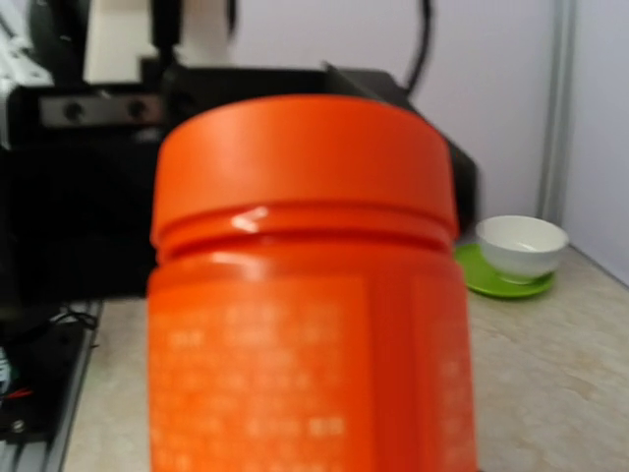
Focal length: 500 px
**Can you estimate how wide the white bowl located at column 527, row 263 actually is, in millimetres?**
104 millimetres

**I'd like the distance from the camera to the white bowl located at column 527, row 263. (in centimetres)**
60.6 centimetres

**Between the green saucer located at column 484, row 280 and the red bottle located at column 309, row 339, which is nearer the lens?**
the red bottle

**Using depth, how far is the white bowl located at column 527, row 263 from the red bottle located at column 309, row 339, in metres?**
0.612 metres

